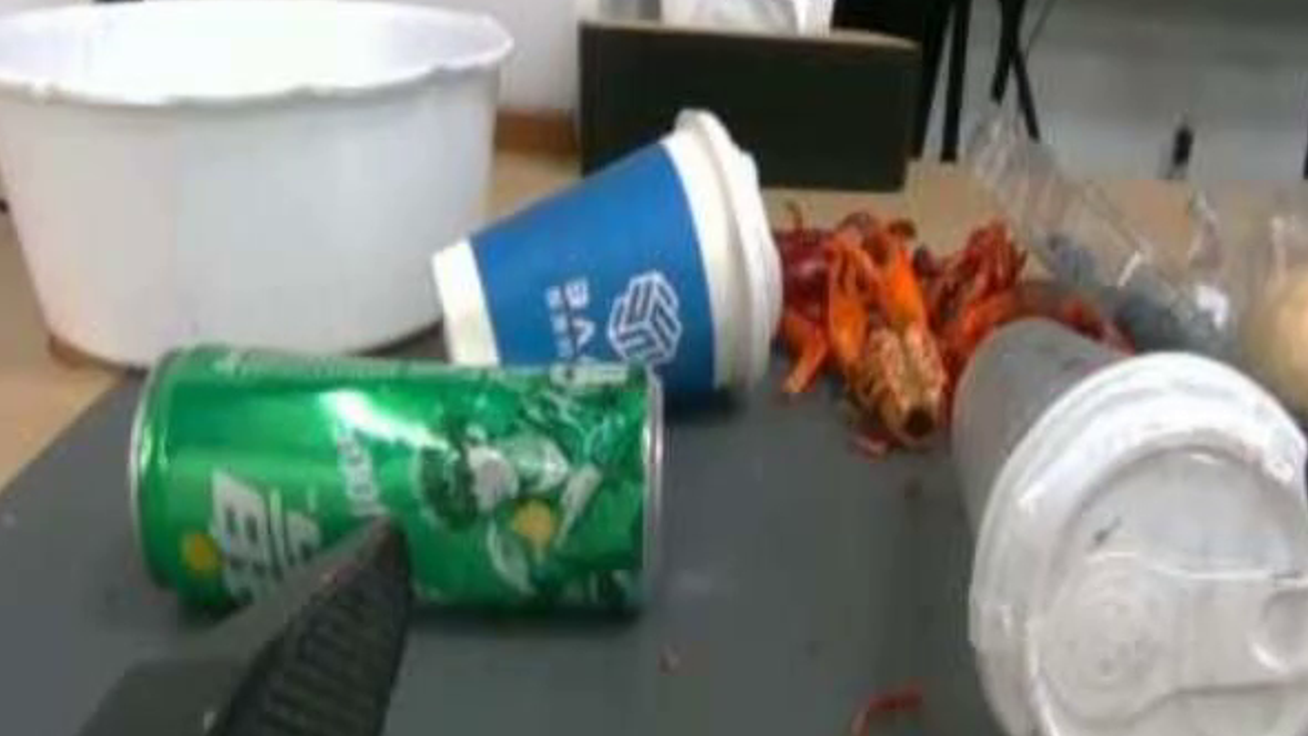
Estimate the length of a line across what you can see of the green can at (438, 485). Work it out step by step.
Actual size ~ 14.2 cm
Edges: (129, 474), (658, 493)
Apparent size = sqrt((658 - 129)**2 + (493 - 474)**2) = 529 px
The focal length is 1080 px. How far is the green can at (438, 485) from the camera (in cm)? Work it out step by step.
Depth = focal length * actual size / apparent size = 1080 * 14.2 / 529 = 29.0 cm
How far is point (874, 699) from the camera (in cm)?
29.8
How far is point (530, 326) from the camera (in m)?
0.39
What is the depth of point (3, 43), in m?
0.46
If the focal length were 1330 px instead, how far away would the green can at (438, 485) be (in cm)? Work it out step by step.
Depth = focal length * actual size / apparent size = 1330 * 14.2 / 529 = 35.7 cm
